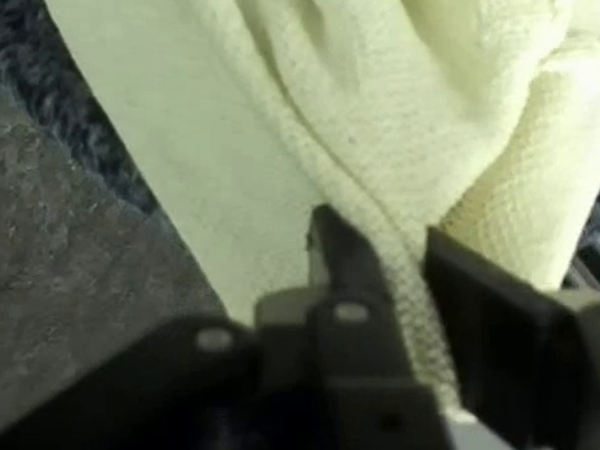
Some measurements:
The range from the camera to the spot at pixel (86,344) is 198.5 cm.
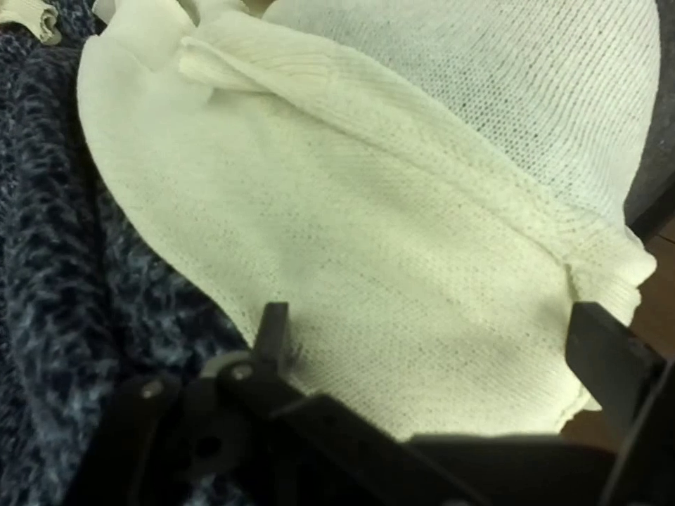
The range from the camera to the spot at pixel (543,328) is 16.2 cm.
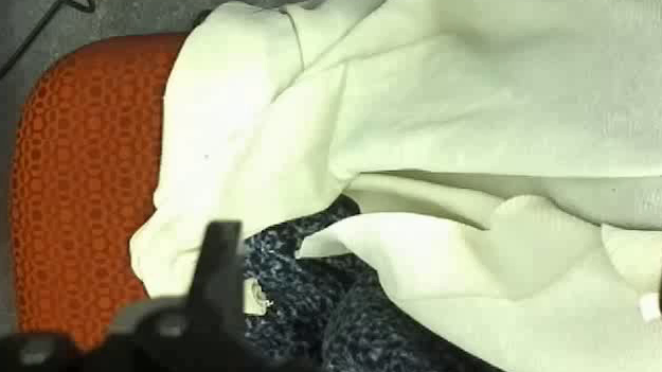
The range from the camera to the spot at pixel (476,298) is 51.2 cm.
